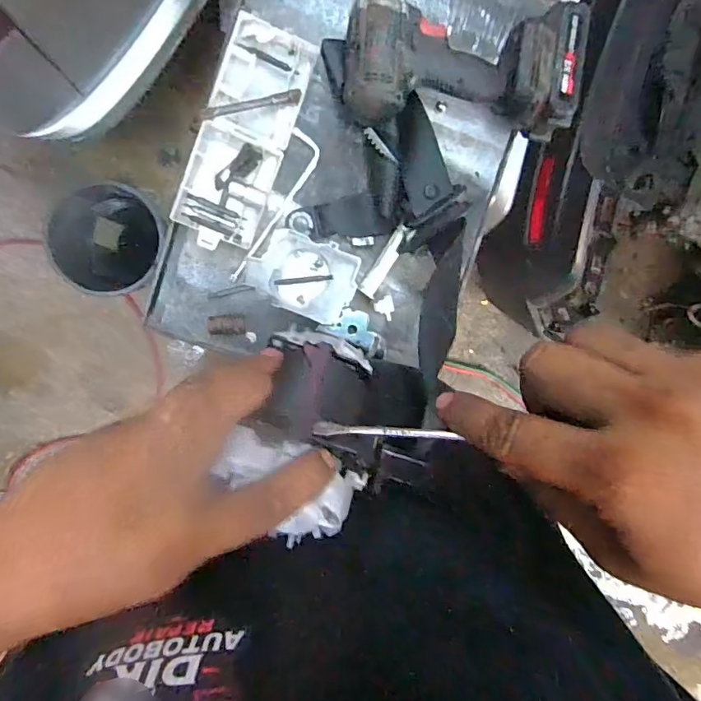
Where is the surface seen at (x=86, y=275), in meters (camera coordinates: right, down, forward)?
(-0.664, -0.190, 1.257)

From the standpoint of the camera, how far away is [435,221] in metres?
0.514

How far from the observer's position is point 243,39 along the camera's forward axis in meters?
0.508

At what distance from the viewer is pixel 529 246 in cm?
112.8

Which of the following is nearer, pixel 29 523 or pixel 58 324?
pixel 29 523

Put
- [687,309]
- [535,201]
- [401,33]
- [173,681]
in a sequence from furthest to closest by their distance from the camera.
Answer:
1. [687,309]
2. [535,201]
3. [401,33]
4. [173,681]

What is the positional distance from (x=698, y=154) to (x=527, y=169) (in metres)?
0.308

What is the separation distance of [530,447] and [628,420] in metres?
0.039

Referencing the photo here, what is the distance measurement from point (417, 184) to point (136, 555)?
17.08 inches

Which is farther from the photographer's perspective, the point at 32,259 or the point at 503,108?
the point at 32,259

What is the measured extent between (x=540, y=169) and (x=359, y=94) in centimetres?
70.5

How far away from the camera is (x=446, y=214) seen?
513 mm

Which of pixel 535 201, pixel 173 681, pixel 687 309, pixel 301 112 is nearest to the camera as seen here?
pixel 173 681

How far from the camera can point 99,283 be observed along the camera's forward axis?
127.5cm

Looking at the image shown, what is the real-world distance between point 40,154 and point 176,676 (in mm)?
1398

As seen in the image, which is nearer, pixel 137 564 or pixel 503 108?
pixel 137 564

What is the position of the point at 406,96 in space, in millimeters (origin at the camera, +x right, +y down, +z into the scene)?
(57, -261, 512)

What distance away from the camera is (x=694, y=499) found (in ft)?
0.568

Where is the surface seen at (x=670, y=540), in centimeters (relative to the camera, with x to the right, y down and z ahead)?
(11.4, 6.8, 17.8)

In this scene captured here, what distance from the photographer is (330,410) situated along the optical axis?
0.284m

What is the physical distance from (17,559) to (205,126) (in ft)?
1.427

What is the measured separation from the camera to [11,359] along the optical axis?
52.46 inches

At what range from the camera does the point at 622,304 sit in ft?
5.068
